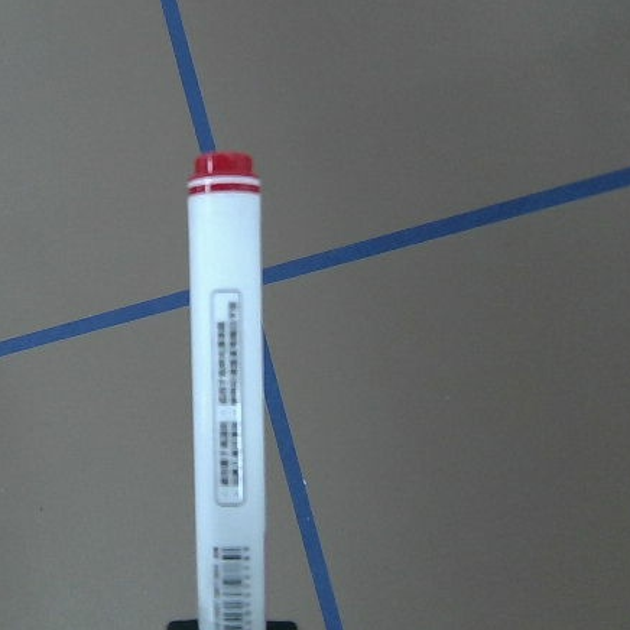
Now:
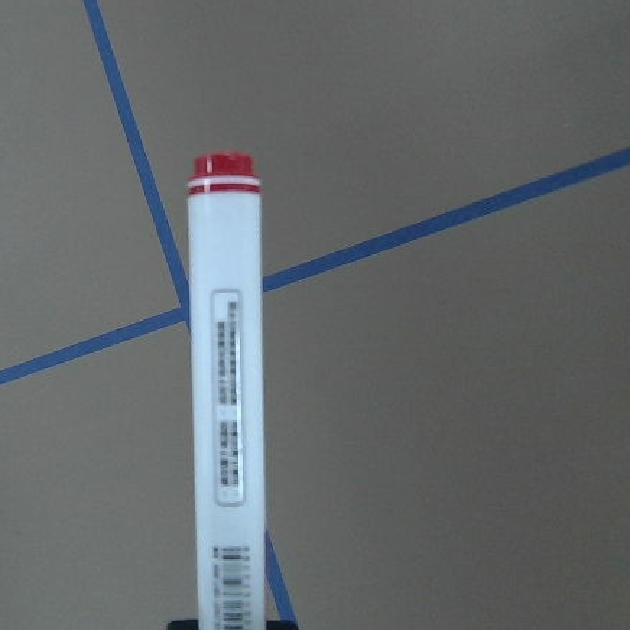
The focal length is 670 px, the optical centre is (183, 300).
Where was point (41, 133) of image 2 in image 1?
[82, 70]
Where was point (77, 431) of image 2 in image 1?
[108, 406]
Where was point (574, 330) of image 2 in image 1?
out of view
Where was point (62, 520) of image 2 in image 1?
[88, 501]
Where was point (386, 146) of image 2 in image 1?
[483, 109]
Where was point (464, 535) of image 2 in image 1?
[533, 549]
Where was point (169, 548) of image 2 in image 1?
hidden
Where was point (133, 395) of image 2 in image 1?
[173, 371]
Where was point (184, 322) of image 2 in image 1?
hidden
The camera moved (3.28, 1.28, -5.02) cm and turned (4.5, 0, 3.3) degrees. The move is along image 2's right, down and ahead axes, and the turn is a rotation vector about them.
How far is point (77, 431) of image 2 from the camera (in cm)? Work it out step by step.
Match in image 1: (108, 406)
Lens distortion: small
With the camera's turn undone = (108, 406) rotated by (-4.5, 0, -3.3) degrees = (115, 465)
Disparity in x = 115 - 77 = 38 px
Pixels from centre = 115 - 183 = -68 px
Depth = (focal length · move right - pixels from centre · move ahead) / disparity = (670 · 3.28 - (-68) · (-5.02)) / 38 = (2197.6 - 341.36) / 38 = 1856.24 / 38 = 48.8 cm
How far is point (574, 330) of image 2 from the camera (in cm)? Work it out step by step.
Match in image 1: out of view, so can't triangulate
Estimated depth ≈ 40.9 cm
